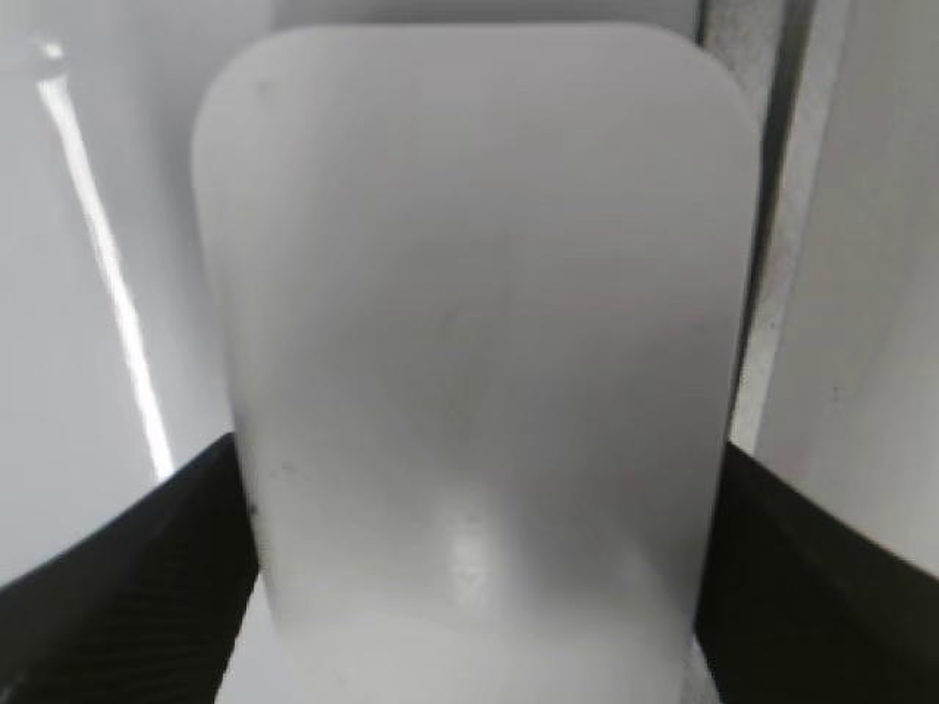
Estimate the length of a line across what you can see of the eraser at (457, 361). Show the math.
Actual size ≈ 6.6 cm
Opposite edges: (226, 361), (734, 361)
Size in pixels = 734 − 226 = 508 px
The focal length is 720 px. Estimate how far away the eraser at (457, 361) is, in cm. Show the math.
Distance from the camera = focal length × actual size / size in pixels = 720 × 6.6 / 508 = 9.4 cm
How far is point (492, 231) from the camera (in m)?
0.085
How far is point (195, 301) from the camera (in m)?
0.135
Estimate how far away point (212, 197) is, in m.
0.086
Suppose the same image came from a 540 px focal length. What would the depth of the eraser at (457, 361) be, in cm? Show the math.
Distance from the camera = focal length × actual size / size in pixels = 540 × 6.6 / 508 = 7.0 cm
